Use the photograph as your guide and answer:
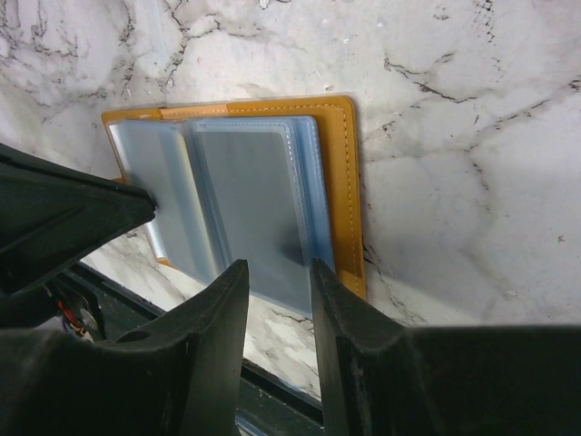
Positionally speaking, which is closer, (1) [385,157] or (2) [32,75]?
(1) [385,157]

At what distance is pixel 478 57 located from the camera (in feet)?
0.323

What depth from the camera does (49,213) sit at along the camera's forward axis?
6.89 inches

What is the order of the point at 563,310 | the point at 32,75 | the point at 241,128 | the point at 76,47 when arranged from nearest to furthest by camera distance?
the point at 563,310
the point at 241,128
the point at 76,47
the point at 32,75

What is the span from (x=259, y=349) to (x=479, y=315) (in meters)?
0.146

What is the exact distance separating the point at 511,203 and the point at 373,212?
0.154 feet

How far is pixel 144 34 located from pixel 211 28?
0.043m

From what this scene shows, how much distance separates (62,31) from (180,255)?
143 mm

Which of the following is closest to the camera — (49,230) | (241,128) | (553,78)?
(553,78)

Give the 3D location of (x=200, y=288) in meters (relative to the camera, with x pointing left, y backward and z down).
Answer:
(0.063, -0.242, 0.046)

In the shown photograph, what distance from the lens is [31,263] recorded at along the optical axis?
0.585 ft

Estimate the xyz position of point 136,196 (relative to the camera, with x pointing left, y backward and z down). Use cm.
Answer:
(8.8, -19.9, -1.3)

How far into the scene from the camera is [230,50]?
5.61 inches

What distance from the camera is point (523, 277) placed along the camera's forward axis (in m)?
0.118

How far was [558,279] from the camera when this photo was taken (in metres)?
0.113

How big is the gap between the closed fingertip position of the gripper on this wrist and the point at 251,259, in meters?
0.032

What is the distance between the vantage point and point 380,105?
0.119 meters

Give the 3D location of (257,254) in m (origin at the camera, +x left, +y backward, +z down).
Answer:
(0.017, -0.173, 0.017)

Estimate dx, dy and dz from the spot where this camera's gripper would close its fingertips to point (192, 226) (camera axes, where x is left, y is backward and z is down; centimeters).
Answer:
(4.8, -4.1, -1.6)

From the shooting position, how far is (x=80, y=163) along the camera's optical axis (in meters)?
0.258

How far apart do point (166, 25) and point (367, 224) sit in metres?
0.123

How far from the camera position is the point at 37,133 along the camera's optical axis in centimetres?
27.5

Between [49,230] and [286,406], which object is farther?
[286,406]

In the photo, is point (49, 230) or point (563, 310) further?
point (49, 230)

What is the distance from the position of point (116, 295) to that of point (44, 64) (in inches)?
8.52

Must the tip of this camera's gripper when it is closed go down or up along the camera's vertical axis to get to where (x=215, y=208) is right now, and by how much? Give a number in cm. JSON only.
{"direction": "up", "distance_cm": 2.5}

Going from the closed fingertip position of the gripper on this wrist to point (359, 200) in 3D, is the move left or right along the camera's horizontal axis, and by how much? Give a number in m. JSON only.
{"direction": "right", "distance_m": 0.032}
